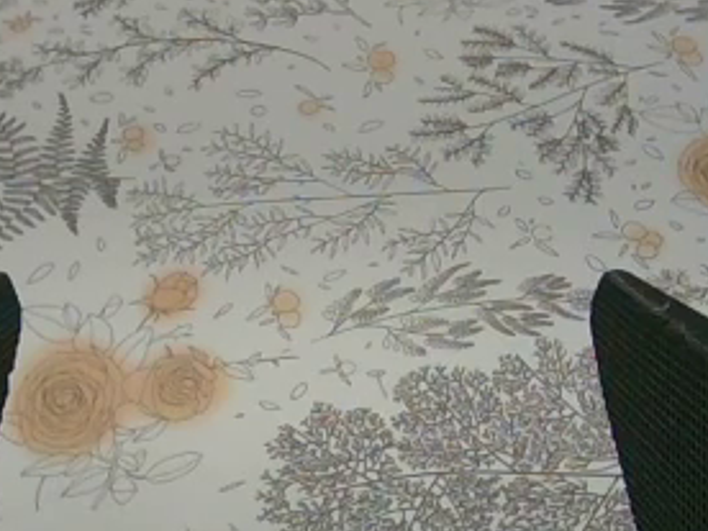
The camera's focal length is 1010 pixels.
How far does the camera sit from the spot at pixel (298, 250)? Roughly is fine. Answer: That's 16 inches.
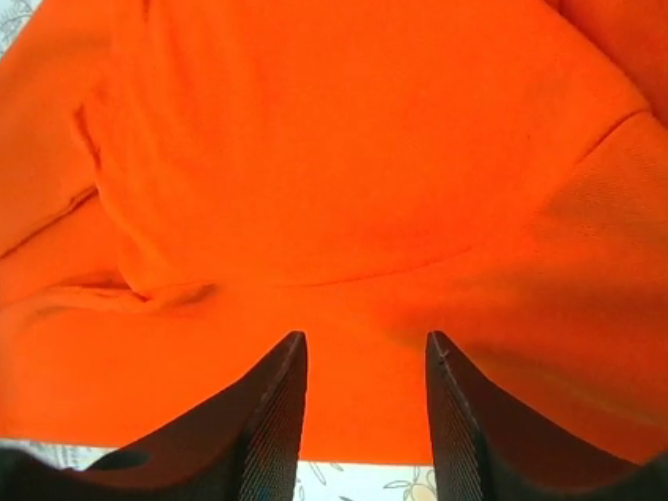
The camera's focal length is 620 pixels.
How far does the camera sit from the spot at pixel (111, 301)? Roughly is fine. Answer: That's 12 inches.
